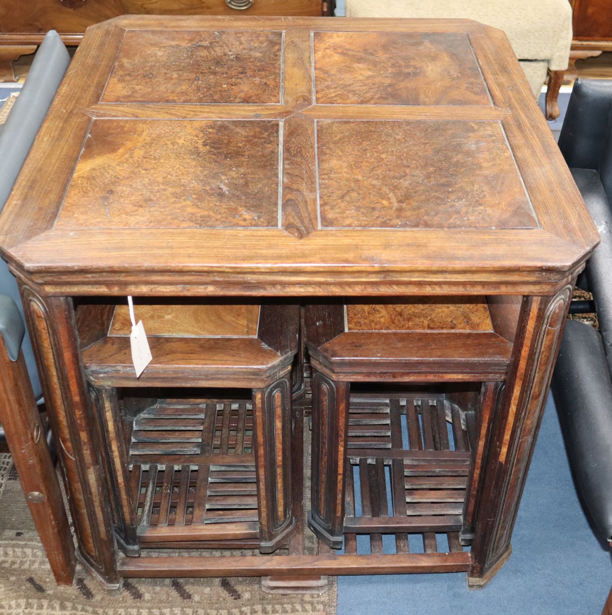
- Need the bigger of the paper price tag at (138, 343) and the square wooden panel at (175, 175).
- In actual size, the bigger of the square wooden panel at (175, 175) and the paper price tag at (138, 343) is the square wooden panel.
- How wide should I open the fingers to get around the paper price tag at (138, 343)?
- The paper price tag at (138, 343) measures 0.03 m across.
- Please report the distance between the lens and the paper price tag at (138, 343).
- The depth at the paper price tag at (138, 343) is 1.96 m.
- Distance of the wooden slat at (292, 565) from the lens?
- The camera is separated from the wooden slat at (292, 565) by 2.25 m.
- what is distance of the square wooden panel at (175, 175) to the camera
- The camera sees the square wooden panel at (175, 175) at a depth of 1.97 m.
